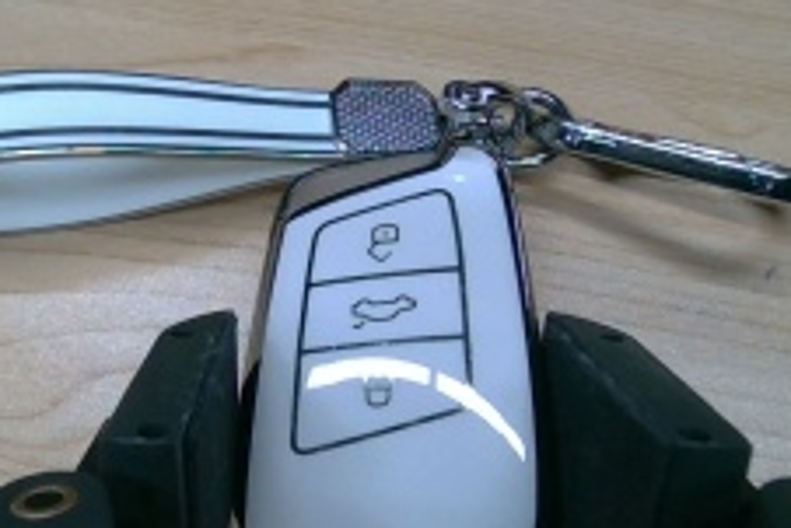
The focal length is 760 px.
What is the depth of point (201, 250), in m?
0.125
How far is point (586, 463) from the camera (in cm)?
8.0
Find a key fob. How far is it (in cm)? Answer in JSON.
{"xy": [393, 515], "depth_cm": 7.8}
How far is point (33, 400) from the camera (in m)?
0.115
